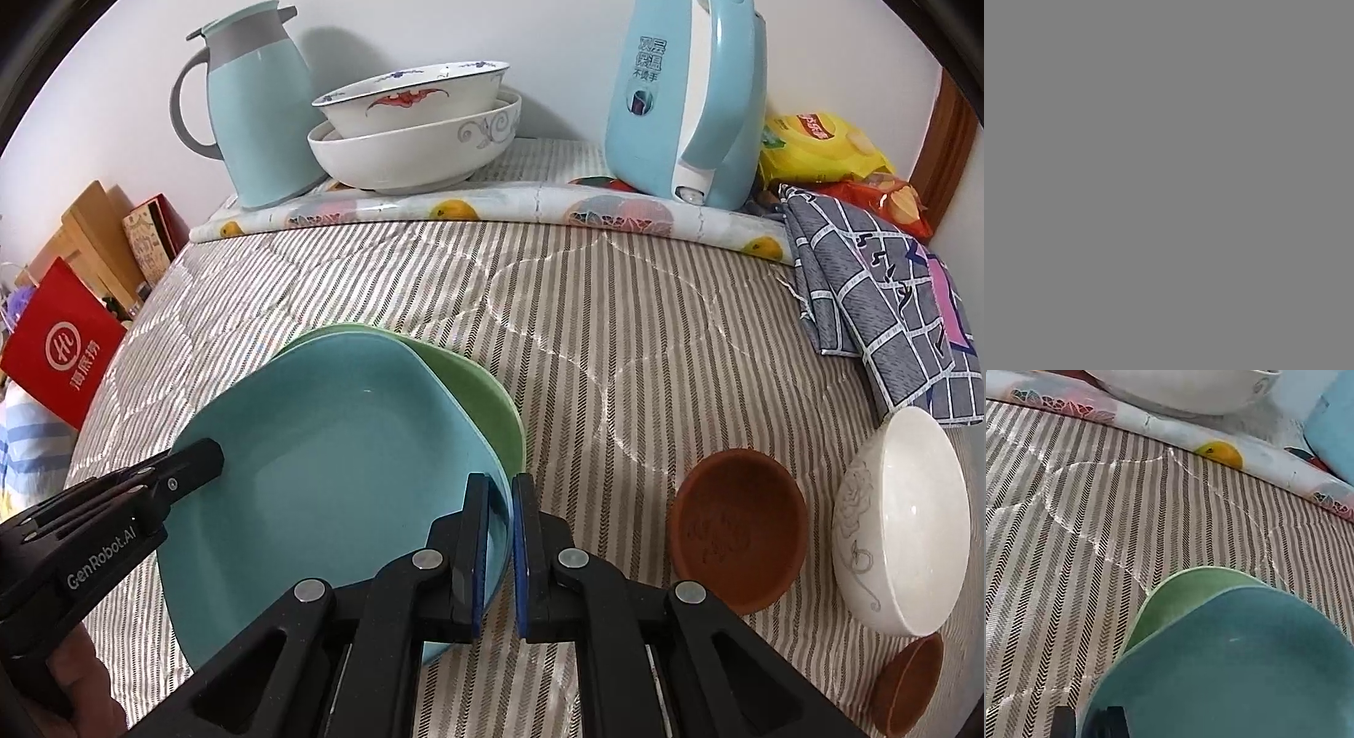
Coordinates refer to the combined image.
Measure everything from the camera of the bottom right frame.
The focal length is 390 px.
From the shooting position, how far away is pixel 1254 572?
24.6cm

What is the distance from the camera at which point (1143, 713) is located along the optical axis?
0.13m

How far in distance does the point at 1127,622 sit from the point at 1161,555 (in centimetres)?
5.0

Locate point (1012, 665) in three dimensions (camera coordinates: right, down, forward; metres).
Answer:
(-0.066, 0.047, 0.151)

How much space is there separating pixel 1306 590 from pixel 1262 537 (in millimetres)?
47

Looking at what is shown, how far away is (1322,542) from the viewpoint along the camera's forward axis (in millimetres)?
301

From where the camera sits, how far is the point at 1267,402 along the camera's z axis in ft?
1.46

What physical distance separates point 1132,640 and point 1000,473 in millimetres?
137

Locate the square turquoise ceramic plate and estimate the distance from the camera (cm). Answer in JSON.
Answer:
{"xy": [1245, 718], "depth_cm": 14.7}

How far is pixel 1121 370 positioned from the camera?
254mm

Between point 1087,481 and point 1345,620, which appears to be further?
point 1345,620

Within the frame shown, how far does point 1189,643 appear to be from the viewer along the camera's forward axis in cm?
14.3

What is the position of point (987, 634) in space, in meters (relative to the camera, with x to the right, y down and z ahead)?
(-0.079, 0.034, 0.154)

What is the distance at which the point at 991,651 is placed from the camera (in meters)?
0.15

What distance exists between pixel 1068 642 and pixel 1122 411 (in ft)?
0.58

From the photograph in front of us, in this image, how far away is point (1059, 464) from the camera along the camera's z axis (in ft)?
0.78

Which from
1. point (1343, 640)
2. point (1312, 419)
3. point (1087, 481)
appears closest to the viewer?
point (1343, 640)

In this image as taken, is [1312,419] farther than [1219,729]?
Yes
